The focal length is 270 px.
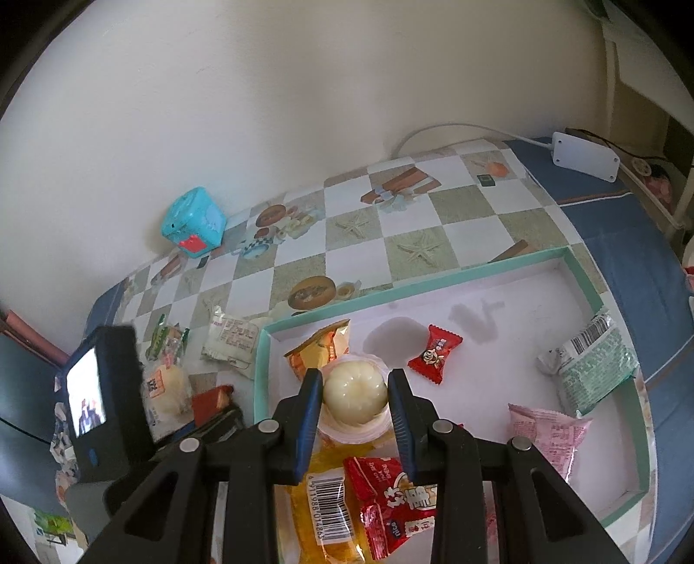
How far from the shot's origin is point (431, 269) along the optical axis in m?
0.245

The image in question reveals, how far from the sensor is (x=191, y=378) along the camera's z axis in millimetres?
269

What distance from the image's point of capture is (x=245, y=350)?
250 millimetres

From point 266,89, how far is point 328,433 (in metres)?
0.390

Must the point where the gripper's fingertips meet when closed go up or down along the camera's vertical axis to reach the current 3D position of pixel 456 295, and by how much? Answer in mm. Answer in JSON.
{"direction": "up", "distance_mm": 46}

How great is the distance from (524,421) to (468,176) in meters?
0.295

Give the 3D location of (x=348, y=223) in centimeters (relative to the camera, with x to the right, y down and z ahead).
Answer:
(-0.4, -10.0, 31.3)

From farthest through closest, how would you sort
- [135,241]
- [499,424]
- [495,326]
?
[135,241], [495,326], [499,424]

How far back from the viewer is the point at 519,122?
0.291 metres

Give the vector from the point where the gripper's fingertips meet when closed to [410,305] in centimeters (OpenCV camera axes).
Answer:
(4.9, -3.7, 9.6)

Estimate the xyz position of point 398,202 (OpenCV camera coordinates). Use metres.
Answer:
(0.058, -0.126, 0.307)

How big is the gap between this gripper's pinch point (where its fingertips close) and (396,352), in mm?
91

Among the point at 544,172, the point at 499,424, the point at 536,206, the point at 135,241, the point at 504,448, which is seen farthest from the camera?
the point at 135,241

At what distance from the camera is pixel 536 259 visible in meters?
0.190

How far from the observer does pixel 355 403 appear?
10.6 cm

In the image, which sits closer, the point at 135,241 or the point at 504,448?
the point at 504,448

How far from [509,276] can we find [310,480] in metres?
0.223

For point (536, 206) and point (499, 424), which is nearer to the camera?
point (499, 424)

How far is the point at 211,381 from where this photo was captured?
0.849ft

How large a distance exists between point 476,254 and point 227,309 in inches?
11.28

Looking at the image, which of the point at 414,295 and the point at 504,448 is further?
the point at 414,295

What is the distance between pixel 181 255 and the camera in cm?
42.0

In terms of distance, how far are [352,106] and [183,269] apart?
0.376m

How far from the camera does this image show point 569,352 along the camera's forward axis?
0.449ft

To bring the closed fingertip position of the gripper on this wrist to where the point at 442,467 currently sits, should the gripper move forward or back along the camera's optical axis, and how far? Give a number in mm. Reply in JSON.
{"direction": "back", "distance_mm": 67}

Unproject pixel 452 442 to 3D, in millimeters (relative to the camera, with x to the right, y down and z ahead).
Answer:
(30, 40, 67)

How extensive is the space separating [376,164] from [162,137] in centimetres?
34.2
